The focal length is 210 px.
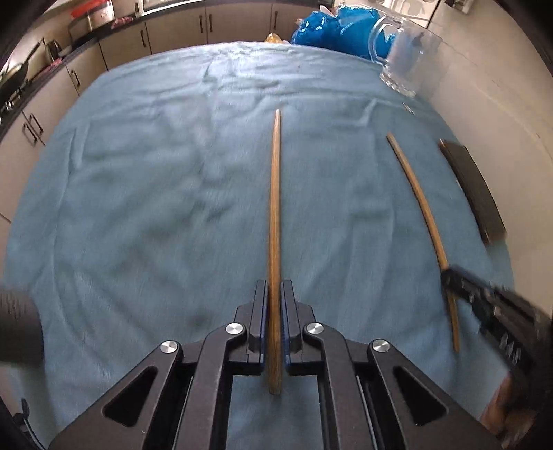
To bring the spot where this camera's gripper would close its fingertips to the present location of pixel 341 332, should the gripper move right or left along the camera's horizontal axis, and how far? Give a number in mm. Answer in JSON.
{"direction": "right", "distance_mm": 43}

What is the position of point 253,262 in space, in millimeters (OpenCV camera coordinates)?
(-14, 20, 134)

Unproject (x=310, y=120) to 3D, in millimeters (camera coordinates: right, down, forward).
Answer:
(37, -114, 196)

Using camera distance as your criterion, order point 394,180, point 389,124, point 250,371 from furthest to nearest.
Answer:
point 389,124, point 394,180, point 250,371

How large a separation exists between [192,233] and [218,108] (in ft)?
0.465

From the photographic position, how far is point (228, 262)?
0.434 feet

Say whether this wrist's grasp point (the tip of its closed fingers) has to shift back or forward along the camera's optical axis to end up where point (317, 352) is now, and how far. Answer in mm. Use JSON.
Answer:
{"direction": "back", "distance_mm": 61}

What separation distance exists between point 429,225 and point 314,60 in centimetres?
32.7

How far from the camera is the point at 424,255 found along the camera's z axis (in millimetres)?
149

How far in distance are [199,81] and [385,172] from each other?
0.253m

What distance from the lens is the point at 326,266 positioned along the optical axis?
5.42 inches

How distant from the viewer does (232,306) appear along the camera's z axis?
0.399 feet

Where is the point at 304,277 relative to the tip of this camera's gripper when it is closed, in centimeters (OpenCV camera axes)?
(1.9, -0.5, 0.3)

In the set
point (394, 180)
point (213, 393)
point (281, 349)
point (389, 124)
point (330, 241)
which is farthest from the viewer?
point (389, 124)

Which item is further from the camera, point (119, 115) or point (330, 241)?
point (119, 115)

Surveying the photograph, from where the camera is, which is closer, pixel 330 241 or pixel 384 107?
pixel 330 241

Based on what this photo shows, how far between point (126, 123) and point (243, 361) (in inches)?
10.29

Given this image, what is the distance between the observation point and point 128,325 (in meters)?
0.106

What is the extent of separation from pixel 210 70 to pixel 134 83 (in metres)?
0.130

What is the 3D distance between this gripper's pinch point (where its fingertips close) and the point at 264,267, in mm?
14

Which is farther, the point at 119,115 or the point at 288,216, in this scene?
the point at 119,115

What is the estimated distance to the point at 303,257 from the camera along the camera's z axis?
13.9 cm

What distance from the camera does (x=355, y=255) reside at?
0.143 m

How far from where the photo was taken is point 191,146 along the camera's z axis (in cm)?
16.8

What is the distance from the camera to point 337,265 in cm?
13.9

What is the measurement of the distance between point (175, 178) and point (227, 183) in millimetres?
45

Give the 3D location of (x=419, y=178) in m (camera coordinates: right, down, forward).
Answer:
(0.155, -0.056, 0.184)
